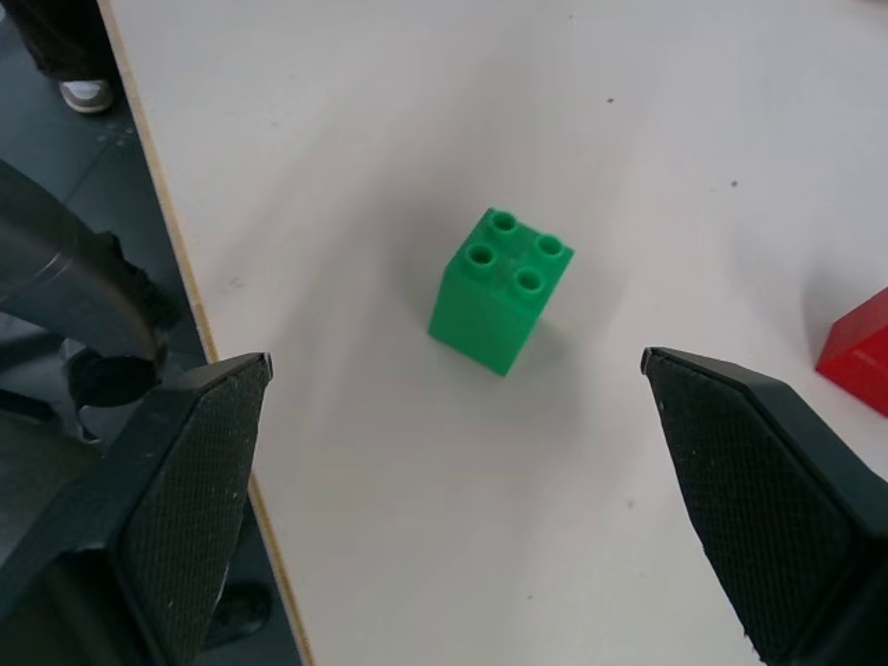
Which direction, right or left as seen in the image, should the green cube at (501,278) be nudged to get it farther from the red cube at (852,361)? left
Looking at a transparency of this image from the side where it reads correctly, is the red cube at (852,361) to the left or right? right
